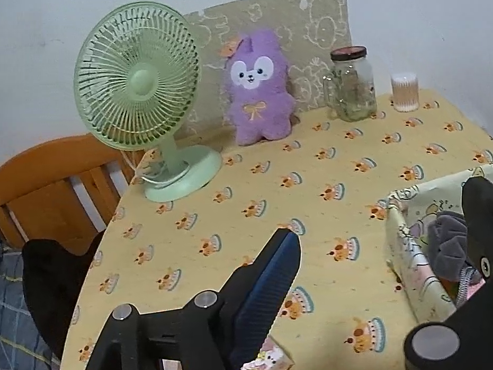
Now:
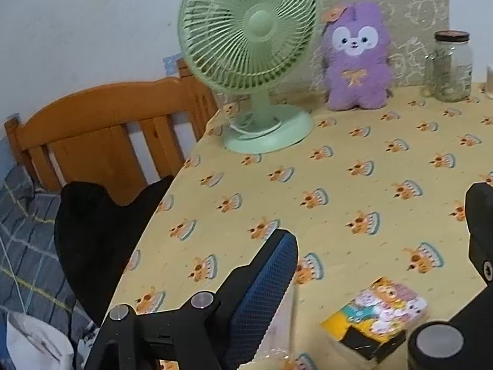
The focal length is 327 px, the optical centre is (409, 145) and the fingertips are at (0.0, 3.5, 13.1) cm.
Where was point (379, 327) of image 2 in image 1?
out of view
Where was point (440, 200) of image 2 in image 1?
[321, 238]
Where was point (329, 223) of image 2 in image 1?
[219, 271]
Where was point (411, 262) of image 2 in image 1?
[284, 308]
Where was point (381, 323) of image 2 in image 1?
out of view
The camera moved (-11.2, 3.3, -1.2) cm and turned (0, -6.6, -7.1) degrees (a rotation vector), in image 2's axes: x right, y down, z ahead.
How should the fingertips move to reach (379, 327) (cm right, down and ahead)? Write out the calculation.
Same point in image 1: out of view, so can't triangulate
Depth by eye ~ 21.6 cm
Right of the camera ~ -2.2 cm
Down from the camera ~ 13.6 cm
From the fingertips = (right, down, depth) - fingertips = (-2.2, 13.6, 21.6) - (0.0, 3.5, 13.1) = (-2.2, 10.1, 8.5) cm
Between the fingers? no
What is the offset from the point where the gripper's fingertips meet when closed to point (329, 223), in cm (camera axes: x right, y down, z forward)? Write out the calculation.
Same point in image 1: (219, 271)
Lens distortion: too large to triangulate
Depth by eye ~ 35.4 cm
Right of the camera ~ -9.0 cm
Down from the camera ~ 8.8 cm
From the fingertips = (right, down, depth) - fingertips = (-9.0, 8.8, 35.4) - (0.0, 3.5, 13.1) = (-9.0, 5.3, 22.3) cm
Between the fingers? no
